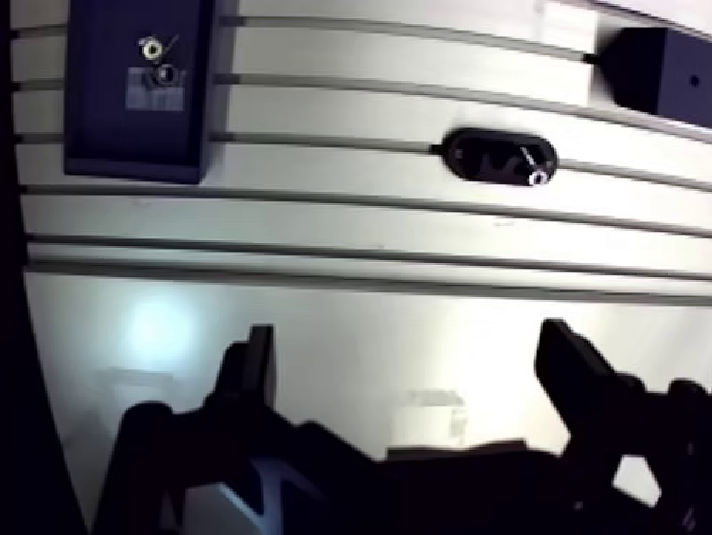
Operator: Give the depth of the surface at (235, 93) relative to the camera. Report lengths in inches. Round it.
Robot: 17 inches
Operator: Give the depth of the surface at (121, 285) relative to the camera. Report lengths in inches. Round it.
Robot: 19 inches
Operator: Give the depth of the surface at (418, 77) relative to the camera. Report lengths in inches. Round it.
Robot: 17 inches
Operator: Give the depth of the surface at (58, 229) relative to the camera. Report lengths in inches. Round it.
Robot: 18 inches
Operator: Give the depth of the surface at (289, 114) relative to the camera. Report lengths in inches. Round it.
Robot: 17 inches
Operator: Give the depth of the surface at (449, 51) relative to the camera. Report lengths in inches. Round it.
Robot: 17 inches
